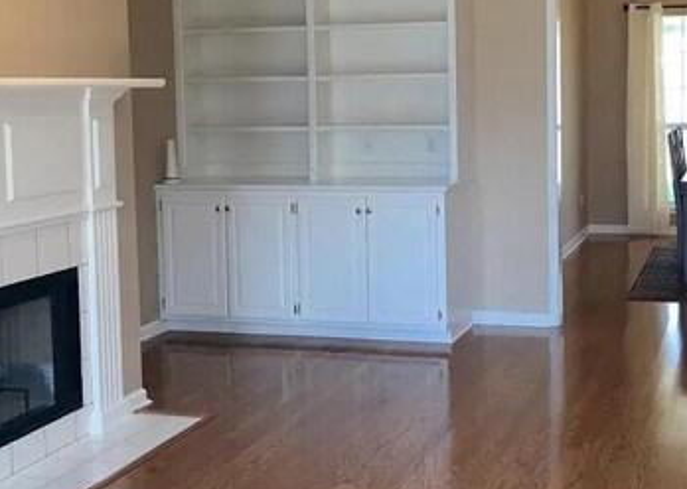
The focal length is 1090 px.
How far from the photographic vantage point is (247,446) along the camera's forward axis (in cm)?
433

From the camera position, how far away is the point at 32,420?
4173 mm

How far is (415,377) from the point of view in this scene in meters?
5.25

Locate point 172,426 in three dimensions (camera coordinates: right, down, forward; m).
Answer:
(-0.69, 0.75, 4.57)

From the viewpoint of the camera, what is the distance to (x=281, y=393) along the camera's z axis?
5060 millimetres

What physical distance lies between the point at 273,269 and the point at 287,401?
130 cm

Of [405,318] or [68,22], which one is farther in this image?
[405,318]

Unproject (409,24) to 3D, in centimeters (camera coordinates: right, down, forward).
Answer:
(37, -122, 597)

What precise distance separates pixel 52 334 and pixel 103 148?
0.75 m

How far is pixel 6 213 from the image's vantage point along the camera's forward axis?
12.8ft

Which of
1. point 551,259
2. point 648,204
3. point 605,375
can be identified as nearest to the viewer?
point 605,375

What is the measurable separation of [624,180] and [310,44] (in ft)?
15.1

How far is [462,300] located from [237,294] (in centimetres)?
127

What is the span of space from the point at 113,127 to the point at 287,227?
1.69m

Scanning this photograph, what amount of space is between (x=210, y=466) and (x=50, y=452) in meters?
0.63

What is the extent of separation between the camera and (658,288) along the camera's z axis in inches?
281

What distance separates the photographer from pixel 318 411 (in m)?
4.76

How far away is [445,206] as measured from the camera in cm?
570

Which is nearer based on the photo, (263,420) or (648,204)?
(263,420)

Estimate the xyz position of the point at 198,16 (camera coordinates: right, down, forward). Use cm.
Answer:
(-86, -136, 649)

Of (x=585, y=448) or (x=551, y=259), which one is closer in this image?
(x=585, y=448)

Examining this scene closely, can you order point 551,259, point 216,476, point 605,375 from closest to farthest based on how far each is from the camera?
1. point 216,476
2. point 605,375
3. point 551,259

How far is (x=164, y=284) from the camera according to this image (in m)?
6.34
